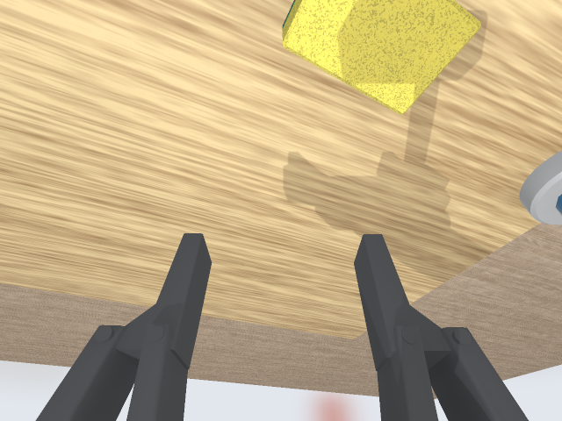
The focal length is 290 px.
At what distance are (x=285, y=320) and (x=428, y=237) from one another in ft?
0.888

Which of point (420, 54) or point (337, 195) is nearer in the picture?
point (420, 54)

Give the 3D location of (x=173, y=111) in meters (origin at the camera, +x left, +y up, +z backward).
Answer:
(0.079, 0.072, -0.210)

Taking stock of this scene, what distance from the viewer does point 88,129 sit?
0.721ft

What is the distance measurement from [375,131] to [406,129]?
2.3cm

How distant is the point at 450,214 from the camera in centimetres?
29.0

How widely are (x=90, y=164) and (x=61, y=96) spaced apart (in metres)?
0.060

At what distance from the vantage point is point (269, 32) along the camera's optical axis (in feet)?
0.568

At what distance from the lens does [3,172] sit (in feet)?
0.819

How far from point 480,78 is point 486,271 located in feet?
7.238

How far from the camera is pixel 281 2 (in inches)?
6.38

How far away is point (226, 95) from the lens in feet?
0.658

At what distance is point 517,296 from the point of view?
2.192 m

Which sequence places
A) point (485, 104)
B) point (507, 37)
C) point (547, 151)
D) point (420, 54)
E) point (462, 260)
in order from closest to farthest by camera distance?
point (420, 54), point (507, 37), point (485, 104), point (547, 151), point (462, 260)

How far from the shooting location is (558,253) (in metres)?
1.785

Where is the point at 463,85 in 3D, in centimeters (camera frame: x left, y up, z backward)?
(-12.5, 8.6, -19.6)

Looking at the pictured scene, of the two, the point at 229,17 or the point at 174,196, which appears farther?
the point at 174,196

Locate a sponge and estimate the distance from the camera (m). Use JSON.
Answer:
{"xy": [380, 43], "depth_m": 0.148}
